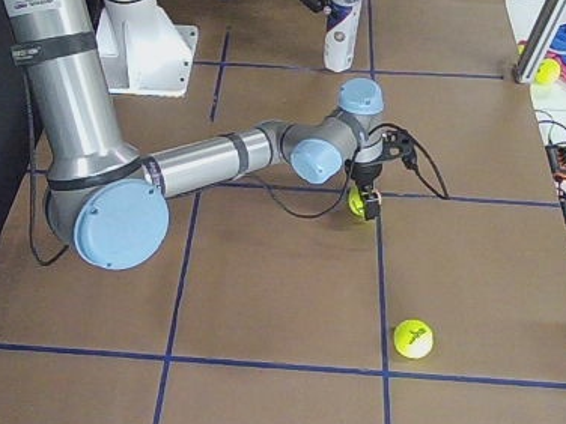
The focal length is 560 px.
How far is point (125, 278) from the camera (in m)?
1.115
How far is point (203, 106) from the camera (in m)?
1.392
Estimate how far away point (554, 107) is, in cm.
153.7
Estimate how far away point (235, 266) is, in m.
1.131
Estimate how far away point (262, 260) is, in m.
1.135
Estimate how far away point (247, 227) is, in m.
1.183
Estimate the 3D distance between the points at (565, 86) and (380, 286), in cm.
92.4
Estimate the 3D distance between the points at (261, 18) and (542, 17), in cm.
73.0
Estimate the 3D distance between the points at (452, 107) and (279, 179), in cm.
49.3
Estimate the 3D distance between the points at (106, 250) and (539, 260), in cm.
88.7
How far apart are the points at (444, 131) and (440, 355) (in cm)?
56.8
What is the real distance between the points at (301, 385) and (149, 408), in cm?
27.0
